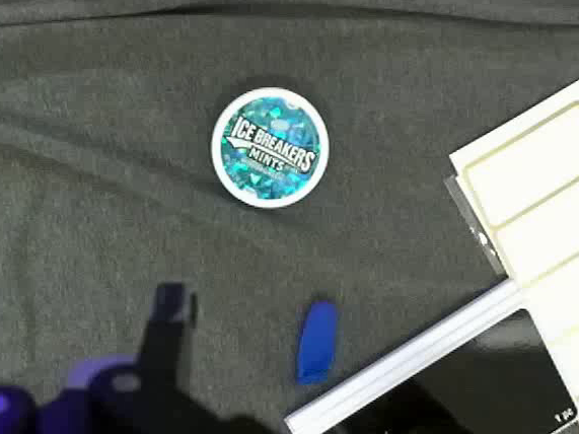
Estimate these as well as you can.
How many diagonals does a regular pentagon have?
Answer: A regular pentagon has five diagonals.
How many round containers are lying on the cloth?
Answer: There is one round container on the cloth.
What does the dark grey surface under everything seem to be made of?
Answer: It seems to be made of fabric.
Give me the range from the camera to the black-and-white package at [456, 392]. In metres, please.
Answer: 0.528
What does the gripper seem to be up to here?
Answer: Possibly reaching for small items
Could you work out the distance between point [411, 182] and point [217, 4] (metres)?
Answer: 0.175
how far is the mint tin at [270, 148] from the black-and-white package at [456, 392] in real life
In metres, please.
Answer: 0.219
